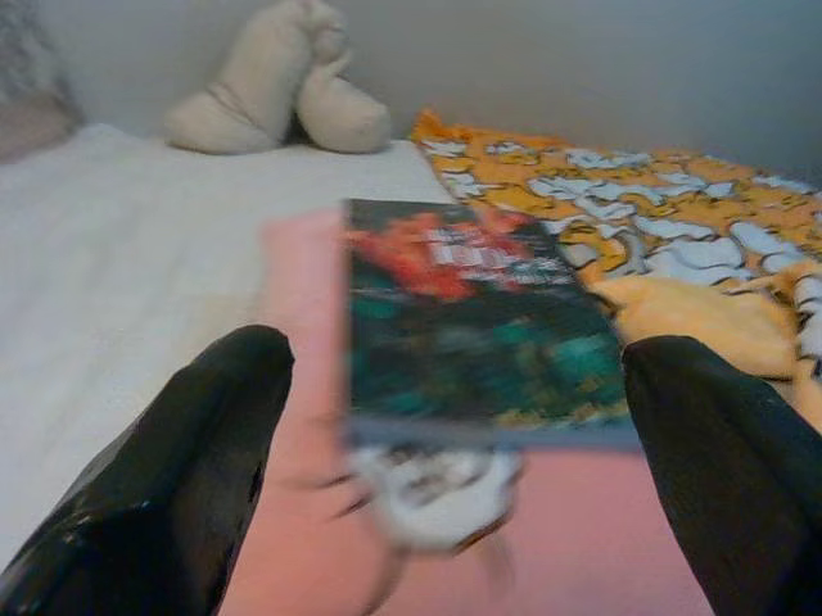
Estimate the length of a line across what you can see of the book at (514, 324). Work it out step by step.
Physical span ~ 13.5 cm
Endpoints: (348, 324), (610, 324)
Span in the image = 610 - 348 = 262 px
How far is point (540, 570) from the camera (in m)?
0.179
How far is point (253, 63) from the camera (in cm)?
99.2
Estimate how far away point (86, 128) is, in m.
1.090
